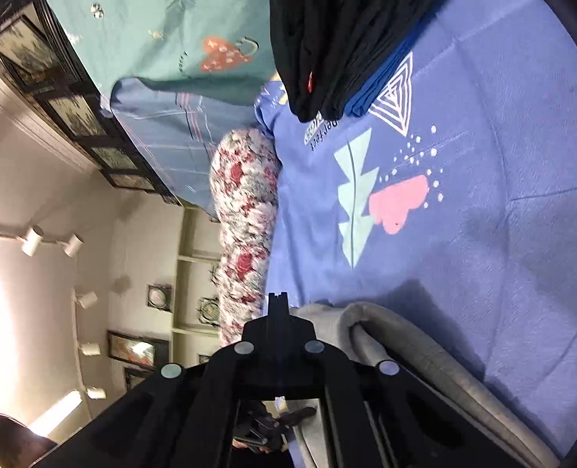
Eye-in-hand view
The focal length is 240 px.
Range to point <142, 347>? roughly 2151 mm
Can you tell if point <412, 151> is more than 300 mm away from the camera? True or false? false
Work out whether point <287, 47> or point <366, 139> is the more distant one. point <366, 139>
Where along the depth axis is point <425, 408>, counting from the camera? roughly 49 mm
Tell me how far into the scene point <374, 199> sits, measured from the camera. roughly 222 mm
Estimate, in the real 3D scene, the distance from point <366, 139> to point <99, 391>. roughly 2944 mm
